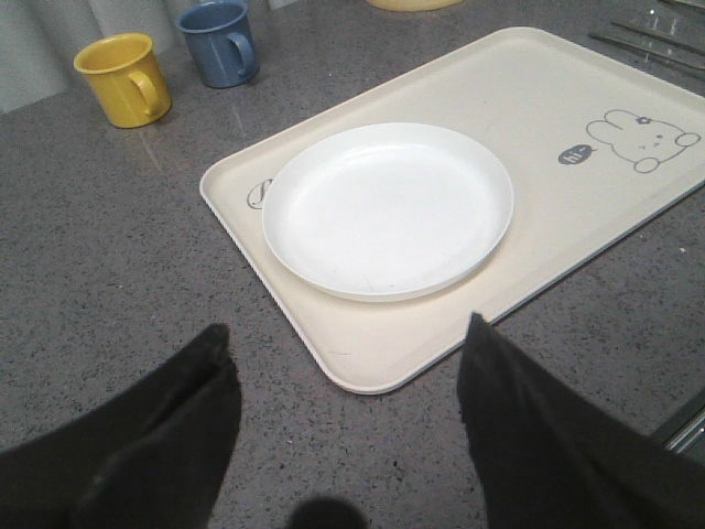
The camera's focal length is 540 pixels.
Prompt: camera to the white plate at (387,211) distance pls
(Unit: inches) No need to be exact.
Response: approximately 16 in

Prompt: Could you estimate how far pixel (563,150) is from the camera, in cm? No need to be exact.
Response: approximately 43 cm

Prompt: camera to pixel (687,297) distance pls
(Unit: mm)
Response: approximately 326 mm

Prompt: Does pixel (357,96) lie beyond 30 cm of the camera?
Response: yep

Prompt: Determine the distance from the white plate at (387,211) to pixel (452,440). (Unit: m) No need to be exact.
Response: approximately 0.18 m

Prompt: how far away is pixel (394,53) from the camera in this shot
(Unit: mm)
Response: approximately 582 mm

